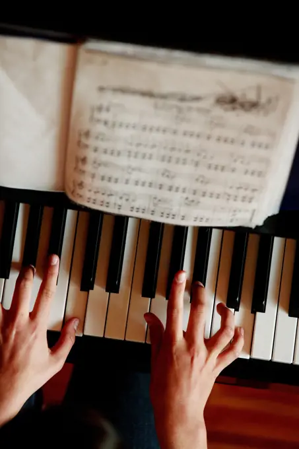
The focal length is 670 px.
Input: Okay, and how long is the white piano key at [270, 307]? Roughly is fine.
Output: Probably 15 centimeters.
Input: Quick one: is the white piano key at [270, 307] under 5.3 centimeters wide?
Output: yes
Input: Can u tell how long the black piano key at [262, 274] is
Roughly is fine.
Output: 9 centimeters, roughly.
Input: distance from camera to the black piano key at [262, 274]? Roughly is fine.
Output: About 80 centimeters.
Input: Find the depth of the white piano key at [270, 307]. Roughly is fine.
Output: It's 81 centimeters away.
